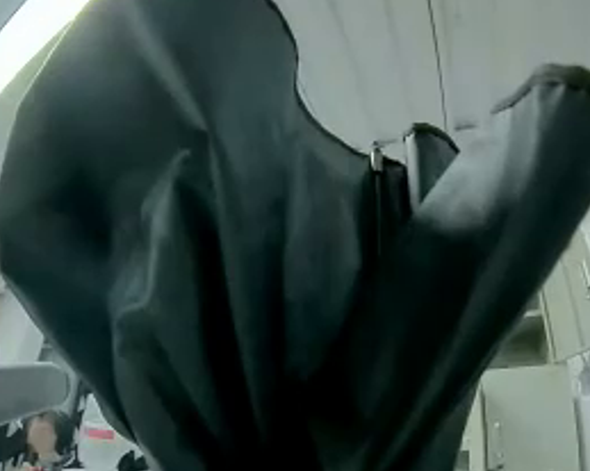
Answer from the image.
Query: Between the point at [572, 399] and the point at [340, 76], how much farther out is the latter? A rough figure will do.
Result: 1.1 metres
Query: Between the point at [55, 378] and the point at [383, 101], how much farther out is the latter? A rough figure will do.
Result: 1.8 metres
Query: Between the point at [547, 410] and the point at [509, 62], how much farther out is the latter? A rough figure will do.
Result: 0.8 metres
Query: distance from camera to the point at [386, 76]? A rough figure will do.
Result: 1.8 metres
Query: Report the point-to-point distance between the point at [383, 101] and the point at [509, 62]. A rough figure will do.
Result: 0.7 metres
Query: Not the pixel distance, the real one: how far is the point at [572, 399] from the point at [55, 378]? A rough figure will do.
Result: 1.3 metres
